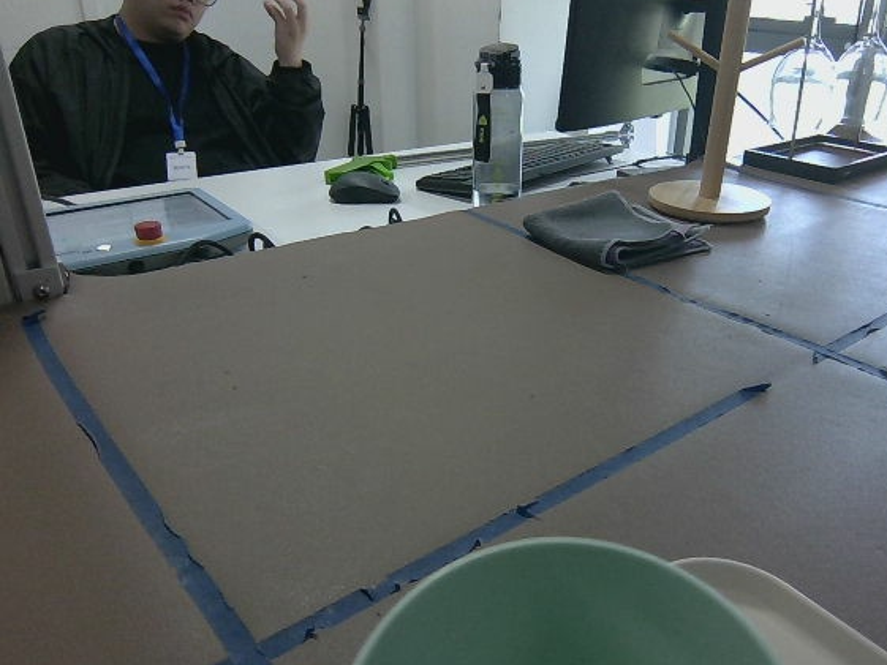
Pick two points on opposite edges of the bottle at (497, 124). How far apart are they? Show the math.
Real size ≈ 6.2 cm
Opposite edges: (475, 124), (521, 125)
Size in pixels = √((521 - 475)² + (125 - 124)²) = 46 px
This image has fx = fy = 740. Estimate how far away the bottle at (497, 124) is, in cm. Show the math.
Distance = focal length · real size / size in pixels = 740 · 6.2 / 46 = 99.7 cm
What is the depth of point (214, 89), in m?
1.52
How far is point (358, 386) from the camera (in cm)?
42.8
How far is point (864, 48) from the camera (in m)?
1.03
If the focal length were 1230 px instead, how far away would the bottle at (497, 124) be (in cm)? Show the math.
Distance = focal length · real size / size in pixels = 1230 · 6.2 / 46 = 165.8 cm
